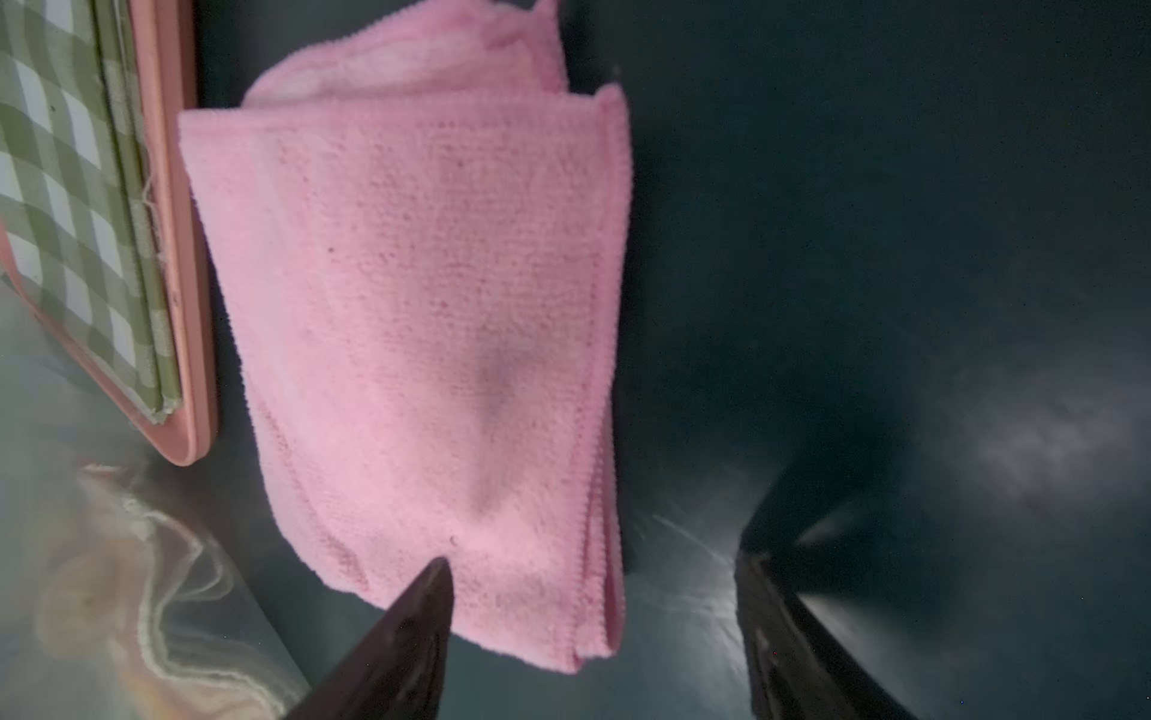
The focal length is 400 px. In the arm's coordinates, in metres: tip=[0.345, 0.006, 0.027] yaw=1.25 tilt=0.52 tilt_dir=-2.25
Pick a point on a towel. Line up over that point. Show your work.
Towel: pixel (413, 186)
Where the gripper would land: (579, 585)
Error right in the image ≈ -0.039 m
Error up in the image ≈ 0.084 m
Image right, in the arm's axes = (cos(yaw), sin(yaw)) = (cos(1.25), sin(1.25)) = (0.315, 0.949)
Image up, in the arm's axes = (-sin(yaw), cos(yaw)) = (-0.949, 0.315)
Move = error right · image right + error up · image up = -0.039 · (0.315, 0.949) + 0.084 · (-0.949, 0.315) = (-0.092, -0.011) m
Target = tip + move = (0.345, 0.006) + (-0.092, -0.011) = (0.253, -0.005) m
Length of the move = √((-0.092)² + (-0.011)²) = 0.093 m
Lined up before moving (within 0.02 m)? 0.093 ≥ 0.02, so no
